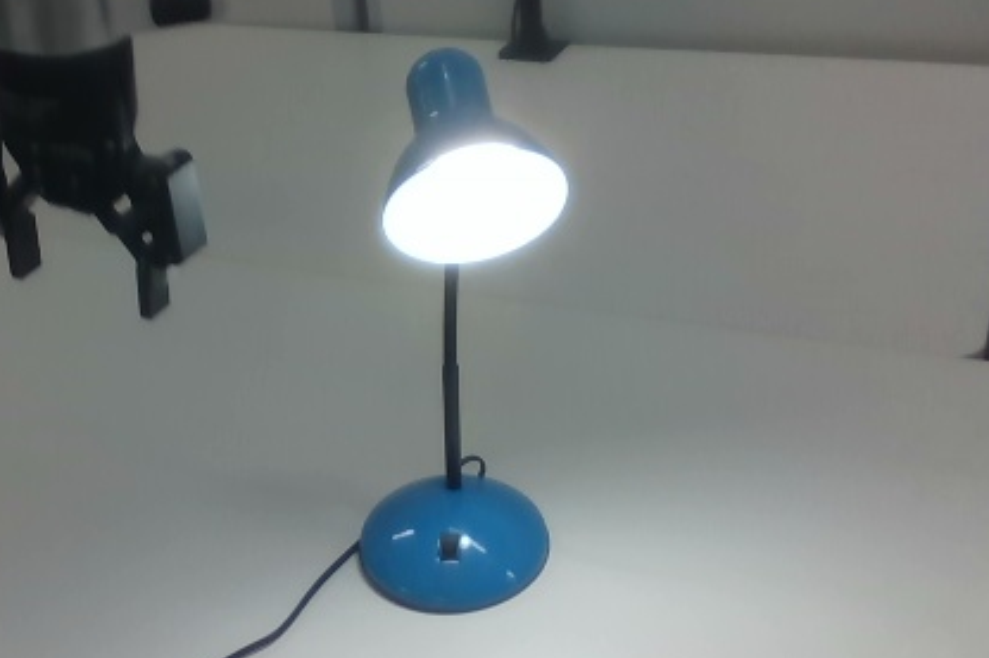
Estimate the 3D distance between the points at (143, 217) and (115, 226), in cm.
1.9
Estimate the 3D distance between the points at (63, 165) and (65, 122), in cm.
4.8
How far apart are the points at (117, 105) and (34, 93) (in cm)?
4.4
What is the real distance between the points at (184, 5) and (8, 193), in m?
0.159
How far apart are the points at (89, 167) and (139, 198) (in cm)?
3.8
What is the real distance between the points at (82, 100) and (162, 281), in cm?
11.8
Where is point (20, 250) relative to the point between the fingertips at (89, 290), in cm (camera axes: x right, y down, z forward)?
-4.1, -2.4, 0.1
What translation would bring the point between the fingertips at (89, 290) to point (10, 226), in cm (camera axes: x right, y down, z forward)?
-4.4, -3.7, -1.0
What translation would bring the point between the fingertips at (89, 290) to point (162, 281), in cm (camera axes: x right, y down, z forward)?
4.8, -0.4, -4.0
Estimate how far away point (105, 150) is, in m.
0.767
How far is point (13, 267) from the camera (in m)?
0.853
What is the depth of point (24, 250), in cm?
85.4
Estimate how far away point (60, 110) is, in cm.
73.8
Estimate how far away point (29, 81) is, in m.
0.730
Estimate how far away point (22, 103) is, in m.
0.740
